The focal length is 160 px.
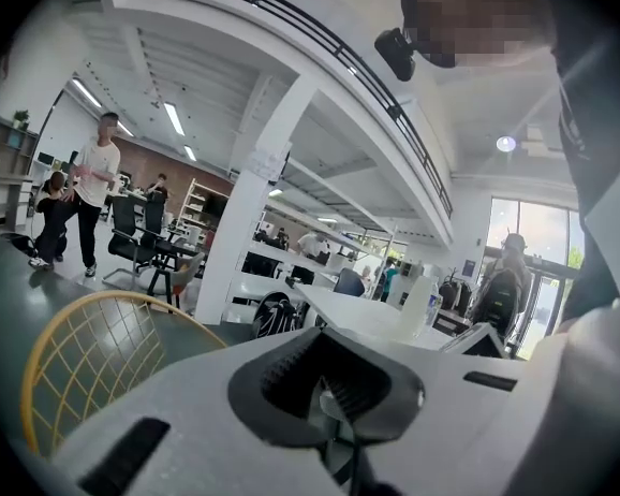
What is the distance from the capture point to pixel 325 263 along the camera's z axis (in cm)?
225.5

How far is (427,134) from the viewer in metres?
2.88

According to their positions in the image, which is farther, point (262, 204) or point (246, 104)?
point (246, 104)

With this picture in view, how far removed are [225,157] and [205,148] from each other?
0.69 meters

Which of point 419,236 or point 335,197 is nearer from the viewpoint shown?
point 335,197

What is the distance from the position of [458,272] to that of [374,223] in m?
3.49

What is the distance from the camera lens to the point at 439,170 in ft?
11.11

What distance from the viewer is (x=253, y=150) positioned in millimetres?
1047

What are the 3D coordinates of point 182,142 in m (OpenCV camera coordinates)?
(-3.887, -3.186, 3.706)

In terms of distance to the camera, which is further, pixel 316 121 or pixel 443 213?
pixel 443 213

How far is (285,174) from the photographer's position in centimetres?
167.3

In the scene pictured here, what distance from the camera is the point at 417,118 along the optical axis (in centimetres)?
264.6

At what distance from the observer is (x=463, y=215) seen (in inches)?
141.06

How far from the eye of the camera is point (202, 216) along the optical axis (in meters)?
5.09

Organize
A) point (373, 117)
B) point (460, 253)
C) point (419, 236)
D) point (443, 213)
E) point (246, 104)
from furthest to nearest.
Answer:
point (419, 236), point (460, 253), point (443, 213), point (246, 104), point (373, 117)

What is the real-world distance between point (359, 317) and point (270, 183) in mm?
1153

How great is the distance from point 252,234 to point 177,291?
847 millimetres

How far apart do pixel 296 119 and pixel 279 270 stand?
6.049 feet

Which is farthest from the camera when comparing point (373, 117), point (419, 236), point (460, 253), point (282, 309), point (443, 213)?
point (419, 236)

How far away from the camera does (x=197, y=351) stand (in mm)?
836

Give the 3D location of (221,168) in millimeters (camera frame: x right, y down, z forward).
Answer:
(-3237, -2896, 5182)

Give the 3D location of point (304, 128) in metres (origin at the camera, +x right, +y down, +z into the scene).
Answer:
(-0.109, -1.838, 2.159)

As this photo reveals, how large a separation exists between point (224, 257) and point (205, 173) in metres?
5.49
